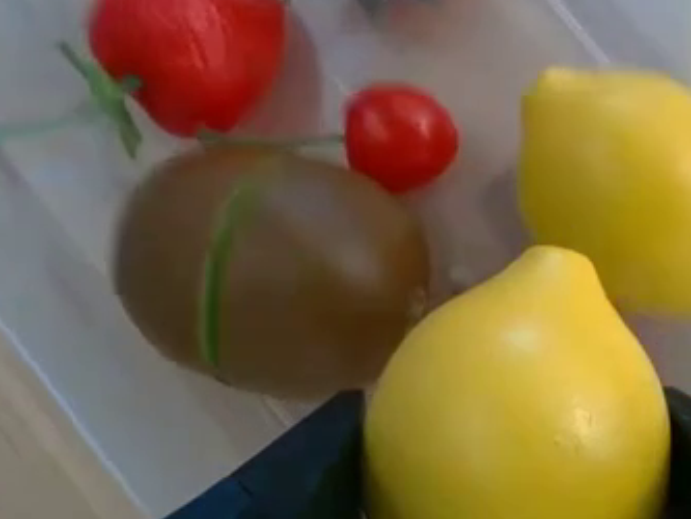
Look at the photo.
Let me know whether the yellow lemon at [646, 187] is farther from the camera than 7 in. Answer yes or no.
No
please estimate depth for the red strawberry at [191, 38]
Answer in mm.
148 mm
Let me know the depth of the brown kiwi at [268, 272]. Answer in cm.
12.9 cm
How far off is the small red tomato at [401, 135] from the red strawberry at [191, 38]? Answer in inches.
1.9 in
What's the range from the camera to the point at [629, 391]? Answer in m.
0.079 m
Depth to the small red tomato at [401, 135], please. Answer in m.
0.146 m
